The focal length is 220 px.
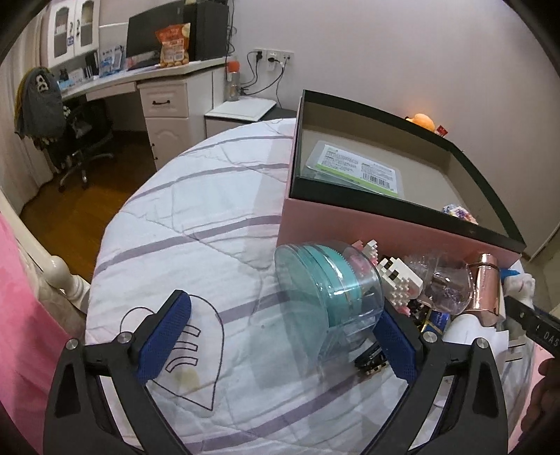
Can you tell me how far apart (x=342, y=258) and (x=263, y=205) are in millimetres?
92

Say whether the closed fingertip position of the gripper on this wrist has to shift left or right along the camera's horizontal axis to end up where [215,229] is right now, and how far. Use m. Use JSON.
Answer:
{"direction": "left", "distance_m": 0.043}

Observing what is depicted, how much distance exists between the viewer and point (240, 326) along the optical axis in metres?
0.11

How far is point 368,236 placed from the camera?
13.2 cm

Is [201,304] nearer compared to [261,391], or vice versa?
[261,391]

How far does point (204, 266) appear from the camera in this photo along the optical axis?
0.430 feet

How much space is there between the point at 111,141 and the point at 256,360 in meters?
2.40

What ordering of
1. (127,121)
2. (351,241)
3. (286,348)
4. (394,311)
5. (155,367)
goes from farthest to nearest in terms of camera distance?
(127,121) → (351,241) → (286,348) → (394,311) → (155,367)

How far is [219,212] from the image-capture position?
16.3 cm

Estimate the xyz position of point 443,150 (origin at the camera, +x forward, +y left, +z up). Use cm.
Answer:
(27.4, -29.6, 14.2)

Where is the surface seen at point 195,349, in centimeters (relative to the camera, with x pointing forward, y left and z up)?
(9.8, 4.3, -6.4)

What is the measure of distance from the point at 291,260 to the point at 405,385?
0.366 feet

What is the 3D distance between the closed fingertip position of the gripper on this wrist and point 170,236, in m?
0.08

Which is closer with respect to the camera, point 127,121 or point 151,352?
point 151,352

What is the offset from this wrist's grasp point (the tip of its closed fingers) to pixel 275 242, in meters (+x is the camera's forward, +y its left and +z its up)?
(0.022, 0.000, 0.026)

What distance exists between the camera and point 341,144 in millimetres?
268

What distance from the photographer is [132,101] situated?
134.5 centimetres

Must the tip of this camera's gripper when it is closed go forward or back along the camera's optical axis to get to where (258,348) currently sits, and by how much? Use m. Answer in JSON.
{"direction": "back", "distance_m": 0.027}

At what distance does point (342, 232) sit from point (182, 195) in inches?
5.14

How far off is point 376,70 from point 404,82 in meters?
0.18

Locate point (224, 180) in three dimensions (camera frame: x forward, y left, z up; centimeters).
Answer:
(18.8, 4.6, 4.5)

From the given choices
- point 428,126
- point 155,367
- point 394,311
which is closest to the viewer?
point 155,367

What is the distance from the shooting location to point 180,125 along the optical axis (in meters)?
0.90

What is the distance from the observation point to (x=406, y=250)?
13.7 centimetres

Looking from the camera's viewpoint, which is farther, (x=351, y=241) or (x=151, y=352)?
(x=351, y=241)

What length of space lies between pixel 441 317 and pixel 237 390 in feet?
0.47

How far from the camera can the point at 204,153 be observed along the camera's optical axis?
218 mm
